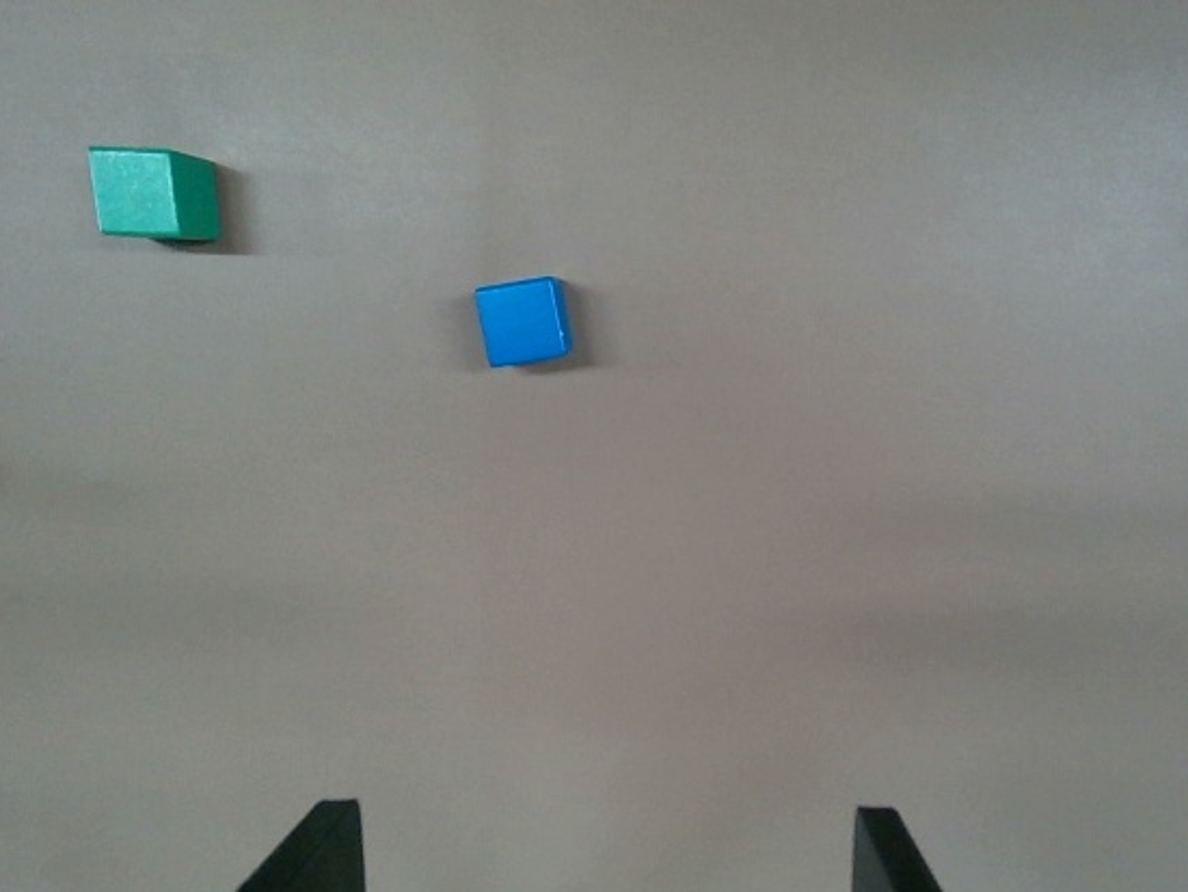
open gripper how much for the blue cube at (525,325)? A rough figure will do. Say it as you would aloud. Two inches.
